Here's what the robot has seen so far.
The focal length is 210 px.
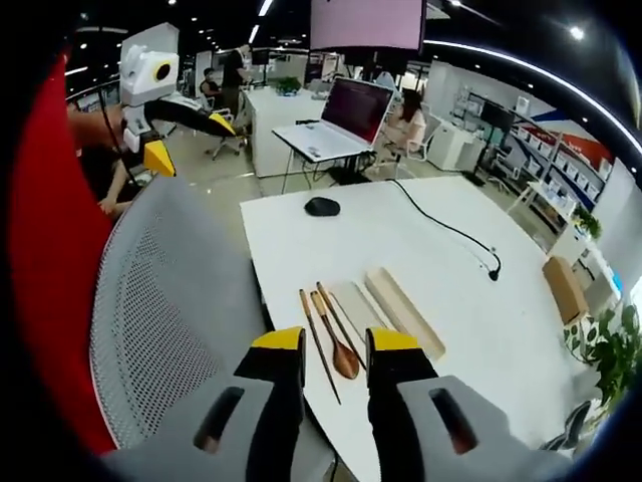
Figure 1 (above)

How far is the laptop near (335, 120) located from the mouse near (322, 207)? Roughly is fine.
The mouse near (322, 207) lies at a distance from the laptop near (335, 120) of about 476 mm.
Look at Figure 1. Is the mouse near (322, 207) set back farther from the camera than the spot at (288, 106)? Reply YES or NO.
NO
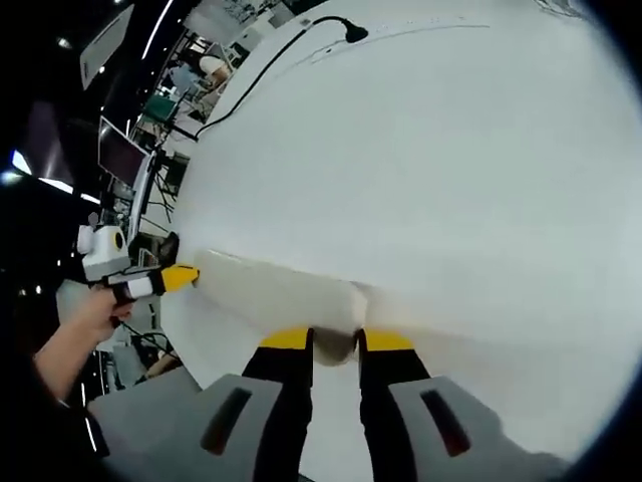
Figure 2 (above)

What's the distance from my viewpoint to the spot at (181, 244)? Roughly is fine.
The spot at (181, 244) has a depth from the camera of 368 mm.
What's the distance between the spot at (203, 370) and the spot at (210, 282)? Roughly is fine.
The estimated distance from the spot at (210, 282) to the spot at (203, 370) is 177 mm.
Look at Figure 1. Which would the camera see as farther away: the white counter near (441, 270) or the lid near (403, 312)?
Comparing how far the white counter near (441, 270) and the lid near (403, 312) are from the camera, the farther is the white counter.
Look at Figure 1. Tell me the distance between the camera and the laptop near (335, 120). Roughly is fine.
Relative to the camera, the laptop near (335, 120) sits at a depth of 820 mm.
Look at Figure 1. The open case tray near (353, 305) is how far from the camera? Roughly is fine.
The distance between the lens and the open case tray near (353, 305) is 397 mm.
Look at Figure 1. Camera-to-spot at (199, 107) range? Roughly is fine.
The distance from the camera to the spot at (199, 107) is 209 mm.
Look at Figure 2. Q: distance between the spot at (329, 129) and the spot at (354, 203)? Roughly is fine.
distance from the spot at (329, 129) to the spot at (354, 203) is roughly 91 mm
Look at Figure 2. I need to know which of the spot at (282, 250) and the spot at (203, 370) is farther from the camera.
When the spot at (282, 250) and the spot at (203, 370) are compared by camera distance, the farther is the spot at (203, 370).
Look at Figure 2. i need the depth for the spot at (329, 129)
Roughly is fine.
The spot at (329, 129) is at a depth of 197 mm.
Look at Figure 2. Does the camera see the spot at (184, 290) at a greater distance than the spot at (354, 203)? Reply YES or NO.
YES
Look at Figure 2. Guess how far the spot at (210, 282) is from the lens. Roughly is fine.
The spot at (210, 282) is at a depth of 216 mm.
